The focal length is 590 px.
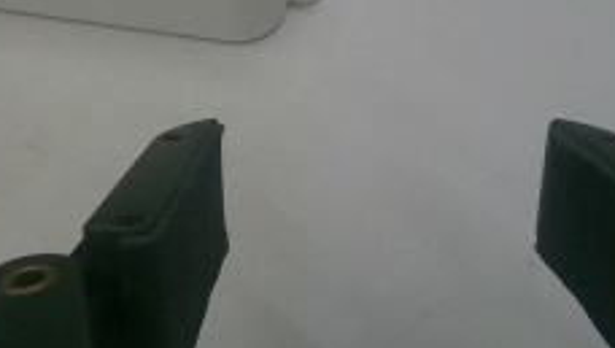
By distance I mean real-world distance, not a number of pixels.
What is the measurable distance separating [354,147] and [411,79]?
0.037 metres

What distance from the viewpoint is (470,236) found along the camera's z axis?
173mm

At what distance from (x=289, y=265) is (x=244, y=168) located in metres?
0.035

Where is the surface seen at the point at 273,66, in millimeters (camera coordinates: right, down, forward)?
(-12, -38, 205)

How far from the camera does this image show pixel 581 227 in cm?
8.6

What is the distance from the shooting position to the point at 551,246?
9.4cm

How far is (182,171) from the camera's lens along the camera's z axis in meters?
0.083

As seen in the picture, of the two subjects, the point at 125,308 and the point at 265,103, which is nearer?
the point at 125,308

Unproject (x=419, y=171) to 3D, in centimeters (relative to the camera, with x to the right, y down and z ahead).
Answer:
(3.5, -0.1, 18.4)

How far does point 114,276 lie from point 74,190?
112 mm

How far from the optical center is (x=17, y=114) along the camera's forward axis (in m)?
0.187

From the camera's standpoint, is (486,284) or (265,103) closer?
(486,284)

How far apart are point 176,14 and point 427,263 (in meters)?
0.118

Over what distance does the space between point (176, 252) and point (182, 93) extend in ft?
0.419

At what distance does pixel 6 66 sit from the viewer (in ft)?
0.648

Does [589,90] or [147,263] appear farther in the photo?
[589,90]

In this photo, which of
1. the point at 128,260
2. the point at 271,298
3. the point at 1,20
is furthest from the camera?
the point at 1,20

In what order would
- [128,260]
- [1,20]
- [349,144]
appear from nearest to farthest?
[128,260] → [349,144] → [1,20]

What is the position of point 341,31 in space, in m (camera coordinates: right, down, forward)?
(0.013, -0.054, 0.217)

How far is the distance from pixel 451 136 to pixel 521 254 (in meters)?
0.044

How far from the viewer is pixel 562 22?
0.750 feet

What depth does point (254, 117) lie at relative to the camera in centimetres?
19.2

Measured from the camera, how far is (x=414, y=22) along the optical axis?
0.222 meters
